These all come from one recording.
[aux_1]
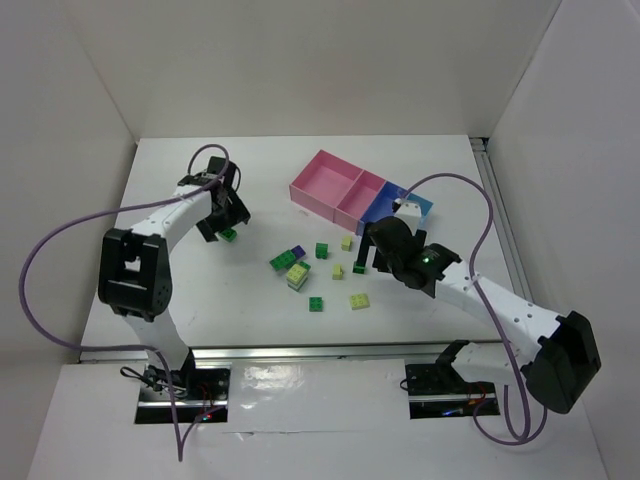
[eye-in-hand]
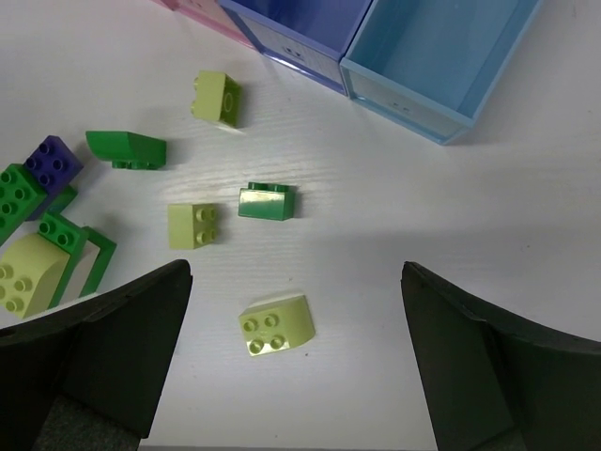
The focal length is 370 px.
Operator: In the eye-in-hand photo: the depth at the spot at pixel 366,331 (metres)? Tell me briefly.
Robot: Looks like 0.271 m.
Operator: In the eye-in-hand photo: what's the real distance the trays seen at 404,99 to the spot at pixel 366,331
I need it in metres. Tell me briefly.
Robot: About 0.165 m.
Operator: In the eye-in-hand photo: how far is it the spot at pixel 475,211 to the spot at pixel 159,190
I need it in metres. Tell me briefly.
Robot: About 0.235 m, straight-line.
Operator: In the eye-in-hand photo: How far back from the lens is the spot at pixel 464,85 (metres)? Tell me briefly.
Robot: Its depth is about 0.244 m.
